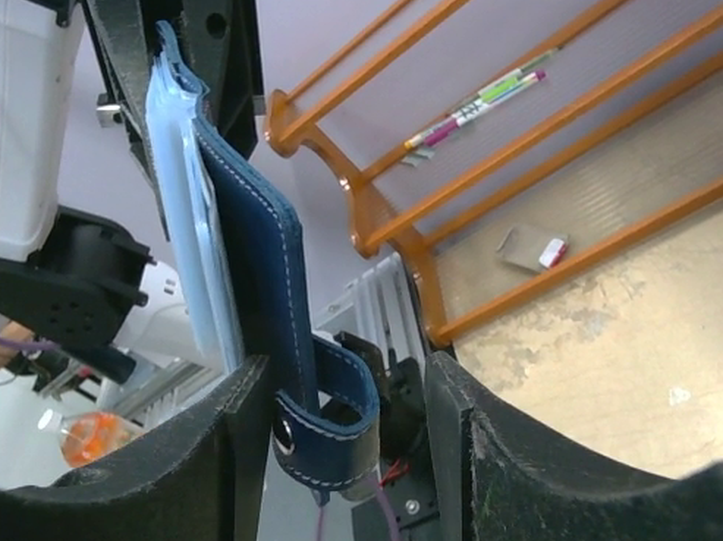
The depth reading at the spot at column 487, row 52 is 25.8 inches.
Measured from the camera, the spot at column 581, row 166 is 27.6 inches away.
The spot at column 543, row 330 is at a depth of 23.8 inches.
